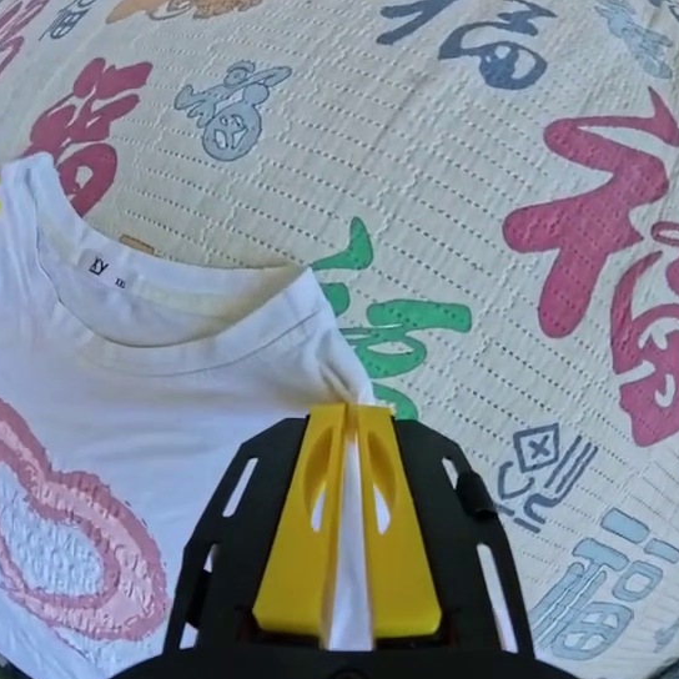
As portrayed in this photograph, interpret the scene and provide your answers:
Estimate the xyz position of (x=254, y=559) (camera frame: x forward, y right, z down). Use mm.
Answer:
(61, -19, 44)

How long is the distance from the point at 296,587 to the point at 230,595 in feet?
0.044

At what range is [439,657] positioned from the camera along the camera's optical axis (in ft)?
0.123

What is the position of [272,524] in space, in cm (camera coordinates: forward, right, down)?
(7.0, -1.6, 4.1)

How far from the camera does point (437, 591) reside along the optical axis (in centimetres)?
5.3

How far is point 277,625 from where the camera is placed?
4.9 centimetres

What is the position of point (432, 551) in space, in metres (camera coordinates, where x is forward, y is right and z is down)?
(0.062, 0.019, 0.043)

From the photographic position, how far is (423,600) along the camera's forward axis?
0.168 ft

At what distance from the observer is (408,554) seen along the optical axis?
2.42 inches

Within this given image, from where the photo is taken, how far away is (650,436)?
5.47 inches

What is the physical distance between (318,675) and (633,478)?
0.201m

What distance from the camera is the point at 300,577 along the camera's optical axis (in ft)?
0.189

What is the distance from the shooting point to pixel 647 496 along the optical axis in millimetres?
143

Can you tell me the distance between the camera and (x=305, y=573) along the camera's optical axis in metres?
0.058
